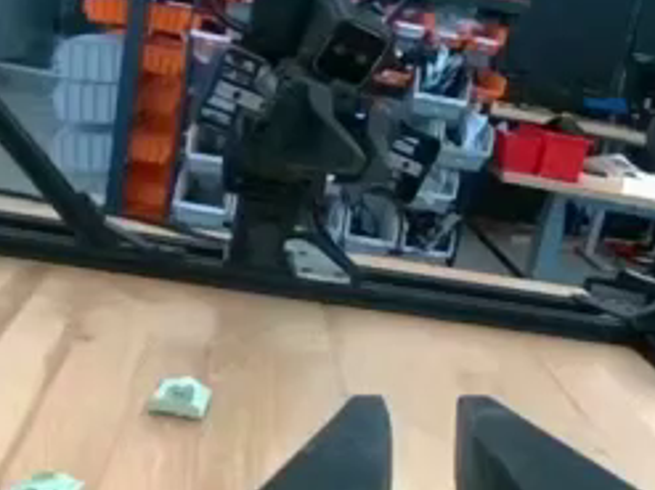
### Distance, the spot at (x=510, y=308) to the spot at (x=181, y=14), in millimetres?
2015 millimetres

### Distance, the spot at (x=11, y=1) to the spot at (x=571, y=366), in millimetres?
5141 millimetres

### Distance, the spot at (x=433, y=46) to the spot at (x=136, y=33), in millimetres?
909 millimetres

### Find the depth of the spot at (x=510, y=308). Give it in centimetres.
80.9 centimetres

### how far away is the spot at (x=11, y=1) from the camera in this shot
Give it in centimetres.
516.8 centimetres

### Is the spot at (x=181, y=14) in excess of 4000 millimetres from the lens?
no

